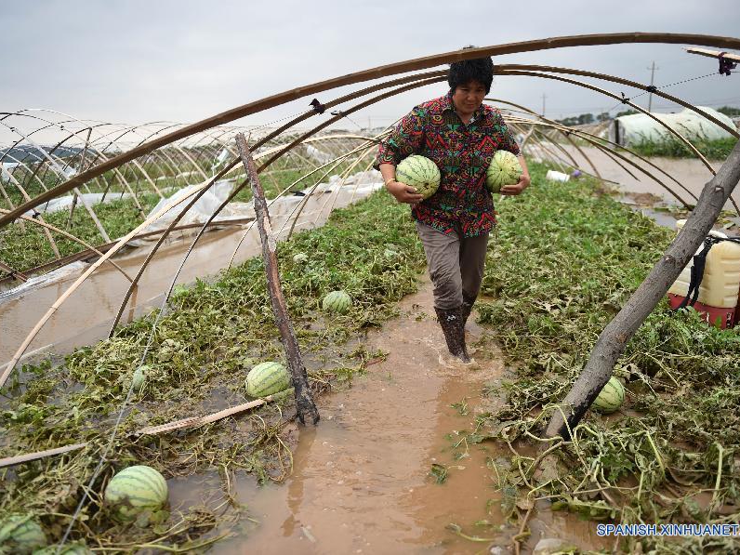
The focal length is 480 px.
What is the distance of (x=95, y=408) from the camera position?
345cm

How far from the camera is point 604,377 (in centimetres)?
255

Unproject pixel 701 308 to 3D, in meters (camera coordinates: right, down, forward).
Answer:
(2.87, 0.27, 4.16)

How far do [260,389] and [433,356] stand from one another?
1536 millimetres

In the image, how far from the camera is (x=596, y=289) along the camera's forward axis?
487cm

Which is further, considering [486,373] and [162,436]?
[486,373]

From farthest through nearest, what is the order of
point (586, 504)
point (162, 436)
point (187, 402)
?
point (187, 402) > point (162, 436) > point (586, 504)

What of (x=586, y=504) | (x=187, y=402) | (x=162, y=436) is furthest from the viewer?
(x=187, y=402)

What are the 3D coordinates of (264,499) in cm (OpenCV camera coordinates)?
(-58, 121, 262)

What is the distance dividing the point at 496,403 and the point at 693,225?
1722 mm

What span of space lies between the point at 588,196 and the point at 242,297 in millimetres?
9422

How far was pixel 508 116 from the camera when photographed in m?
7.84

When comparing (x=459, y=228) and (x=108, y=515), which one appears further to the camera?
(x=459, y=228)

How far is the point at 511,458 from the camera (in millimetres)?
2769

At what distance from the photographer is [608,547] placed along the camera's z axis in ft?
7.15

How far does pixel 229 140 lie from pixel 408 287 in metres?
12.2

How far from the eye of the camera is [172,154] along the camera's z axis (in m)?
21.6

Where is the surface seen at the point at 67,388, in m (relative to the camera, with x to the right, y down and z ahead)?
(-2.52, 0.92, 3.99)

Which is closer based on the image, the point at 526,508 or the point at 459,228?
the point at 526,508

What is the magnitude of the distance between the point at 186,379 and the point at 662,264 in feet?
11.5

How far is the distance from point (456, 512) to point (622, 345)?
1.22m

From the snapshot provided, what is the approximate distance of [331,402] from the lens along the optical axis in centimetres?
358

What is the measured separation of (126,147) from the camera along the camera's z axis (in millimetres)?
18044
